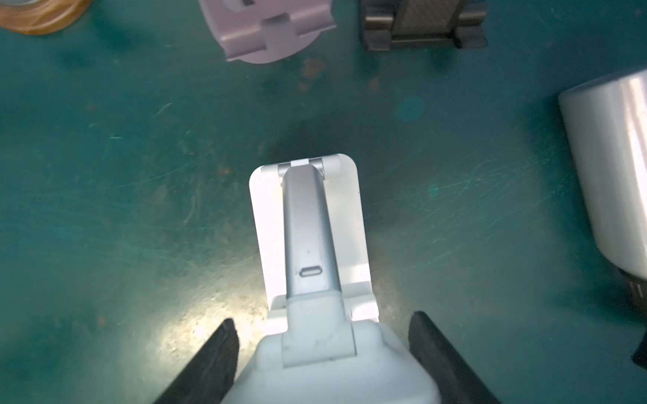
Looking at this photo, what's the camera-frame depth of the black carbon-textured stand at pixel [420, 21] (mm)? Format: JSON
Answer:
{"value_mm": 136}
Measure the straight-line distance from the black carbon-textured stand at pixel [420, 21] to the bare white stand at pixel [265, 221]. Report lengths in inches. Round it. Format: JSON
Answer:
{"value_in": 5}
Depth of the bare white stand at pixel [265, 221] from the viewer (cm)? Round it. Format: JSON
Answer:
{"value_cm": 15}
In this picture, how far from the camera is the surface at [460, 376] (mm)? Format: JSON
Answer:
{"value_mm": 68}
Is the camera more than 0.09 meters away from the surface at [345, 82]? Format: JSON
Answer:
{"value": true}
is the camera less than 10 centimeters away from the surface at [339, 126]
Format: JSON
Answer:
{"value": false}
